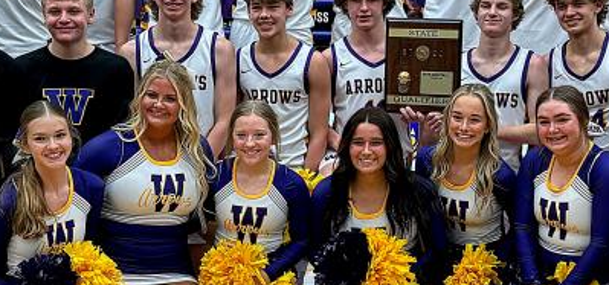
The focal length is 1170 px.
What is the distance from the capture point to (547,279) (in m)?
3.71

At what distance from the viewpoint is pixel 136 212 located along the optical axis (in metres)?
3.83

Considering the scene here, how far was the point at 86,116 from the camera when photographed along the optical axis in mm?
4096

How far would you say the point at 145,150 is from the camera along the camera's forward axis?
3841 millimetres

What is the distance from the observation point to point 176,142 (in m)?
3.89

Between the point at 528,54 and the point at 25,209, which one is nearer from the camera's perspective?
the point at 25,209

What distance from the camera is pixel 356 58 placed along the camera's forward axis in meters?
4.36

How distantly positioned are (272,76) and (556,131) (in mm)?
1151

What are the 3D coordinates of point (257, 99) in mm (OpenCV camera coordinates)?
(-174, -158, 4303)

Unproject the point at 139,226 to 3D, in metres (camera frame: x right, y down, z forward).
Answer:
(-0.54, 0.28, 3.85)

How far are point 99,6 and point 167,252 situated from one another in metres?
1.45

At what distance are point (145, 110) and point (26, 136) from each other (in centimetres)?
40

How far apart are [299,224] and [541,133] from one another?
0.84 m

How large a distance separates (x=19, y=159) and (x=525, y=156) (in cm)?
170

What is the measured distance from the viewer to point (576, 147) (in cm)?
371

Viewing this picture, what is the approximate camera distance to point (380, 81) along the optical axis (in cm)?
434

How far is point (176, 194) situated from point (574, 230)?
1286 millimetres

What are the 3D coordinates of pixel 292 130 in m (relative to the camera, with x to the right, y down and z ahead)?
(-0.05, -0.05, 4.47)

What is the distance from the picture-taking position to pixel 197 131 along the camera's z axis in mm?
3855
